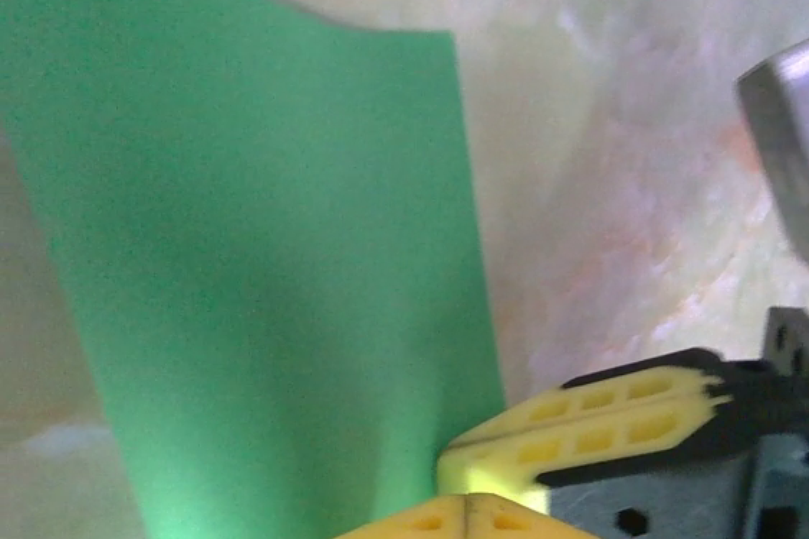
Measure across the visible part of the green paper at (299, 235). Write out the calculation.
Actual size ≈ 8.4 cm
Endpoints: (75, 317), (471, 173)
Apparent size = √((471 − 75)² + (317 − 173)²) = 421 px
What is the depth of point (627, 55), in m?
0.170
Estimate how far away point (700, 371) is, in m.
0.126
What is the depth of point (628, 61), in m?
0.171
